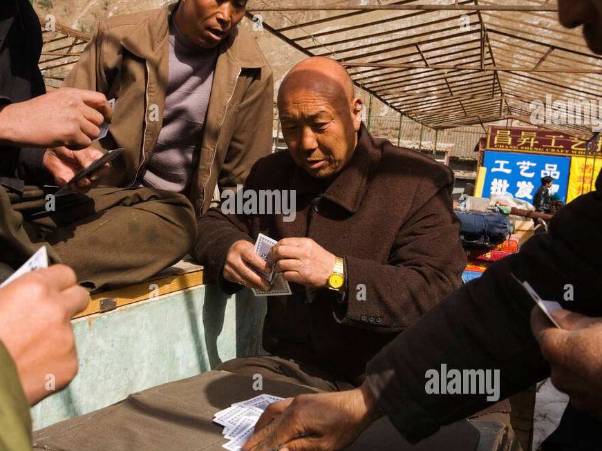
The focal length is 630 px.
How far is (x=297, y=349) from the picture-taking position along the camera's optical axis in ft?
8.87

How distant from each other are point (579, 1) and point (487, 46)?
13.2 meters

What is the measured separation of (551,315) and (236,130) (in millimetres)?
2425

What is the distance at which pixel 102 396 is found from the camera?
93.4 inches

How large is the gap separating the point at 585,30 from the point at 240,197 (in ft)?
6.37

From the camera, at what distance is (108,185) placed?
3.14 meters

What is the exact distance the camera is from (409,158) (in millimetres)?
2861

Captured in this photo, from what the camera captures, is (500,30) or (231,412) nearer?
(231,412)

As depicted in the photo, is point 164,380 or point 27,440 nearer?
point 27,440

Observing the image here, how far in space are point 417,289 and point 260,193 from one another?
3.06 ft

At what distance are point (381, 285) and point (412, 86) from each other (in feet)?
47.8

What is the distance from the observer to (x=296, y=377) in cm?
247

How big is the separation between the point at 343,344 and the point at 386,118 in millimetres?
24234

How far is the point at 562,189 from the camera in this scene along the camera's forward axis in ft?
50.8

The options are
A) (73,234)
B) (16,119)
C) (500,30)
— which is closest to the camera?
(16,119)

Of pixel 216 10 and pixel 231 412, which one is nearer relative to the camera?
pixel 231 412

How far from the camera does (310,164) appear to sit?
2797 mm

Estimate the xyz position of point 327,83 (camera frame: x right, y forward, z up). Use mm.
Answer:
(114, 2804, 630)

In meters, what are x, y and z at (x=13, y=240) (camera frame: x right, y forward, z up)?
(-0.87, 1.85, -0.05)

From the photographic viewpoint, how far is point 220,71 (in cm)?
327

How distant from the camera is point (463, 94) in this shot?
713 inches

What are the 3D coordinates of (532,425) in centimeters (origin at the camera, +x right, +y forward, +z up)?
(121, 338, -105)

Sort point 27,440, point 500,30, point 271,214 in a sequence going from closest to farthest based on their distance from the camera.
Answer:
1. point 27,440
2. point 271,214
3. point 500,30
